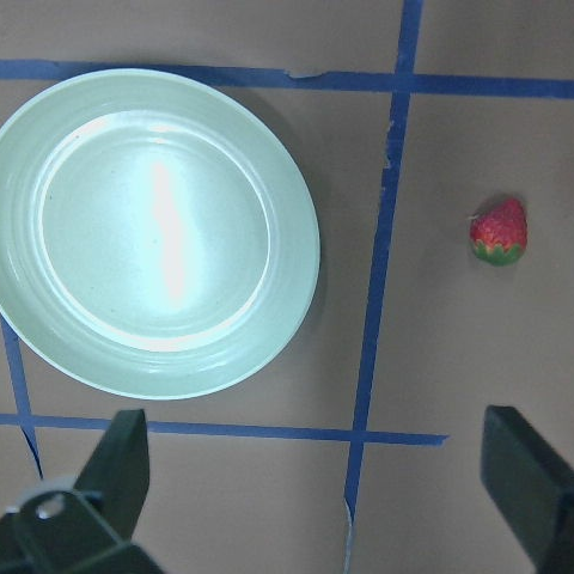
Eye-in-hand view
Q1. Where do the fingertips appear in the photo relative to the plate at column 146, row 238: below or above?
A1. below

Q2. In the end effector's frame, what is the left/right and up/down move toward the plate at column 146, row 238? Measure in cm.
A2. left 9.2 centimetres and up 2.9 centimetres

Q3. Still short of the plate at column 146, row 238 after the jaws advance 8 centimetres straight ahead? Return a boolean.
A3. true

